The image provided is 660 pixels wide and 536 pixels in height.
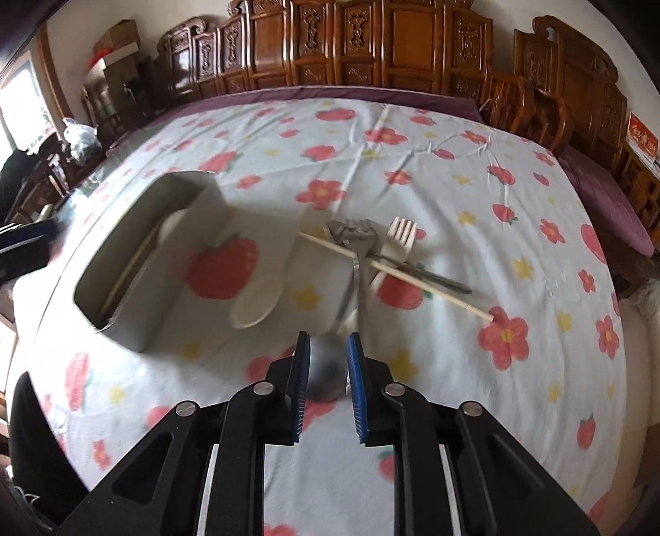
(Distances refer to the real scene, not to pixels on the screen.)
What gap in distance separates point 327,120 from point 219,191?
0.282 meters

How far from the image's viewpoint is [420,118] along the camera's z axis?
406mm

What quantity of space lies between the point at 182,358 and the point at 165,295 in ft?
0.213

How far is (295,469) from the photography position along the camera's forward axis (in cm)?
13.8

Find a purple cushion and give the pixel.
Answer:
(606,198)

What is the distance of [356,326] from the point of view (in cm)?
19.1

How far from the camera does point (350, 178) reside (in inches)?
11.71

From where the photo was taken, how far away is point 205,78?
1.054 m

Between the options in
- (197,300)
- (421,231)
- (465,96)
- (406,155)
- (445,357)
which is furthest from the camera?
(465,96)

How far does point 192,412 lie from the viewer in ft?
0.206

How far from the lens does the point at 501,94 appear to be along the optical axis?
50.1 centimetres

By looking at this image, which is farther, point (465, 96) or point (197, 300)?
point (465, 96)

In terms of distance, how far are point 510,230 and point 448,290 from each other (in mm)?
130

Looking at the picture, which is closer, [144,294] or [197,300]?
[144,294]

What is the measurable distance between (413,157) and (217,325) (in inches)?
12.80

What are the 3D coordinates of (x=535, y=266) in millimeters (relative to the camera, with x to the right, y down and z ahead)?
(221, -12, 205)

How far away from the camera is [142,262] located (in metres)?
0.256

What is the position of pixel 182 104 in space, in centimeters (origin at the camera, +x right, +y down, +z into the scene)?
(-99.1, -118.3, 120.9)
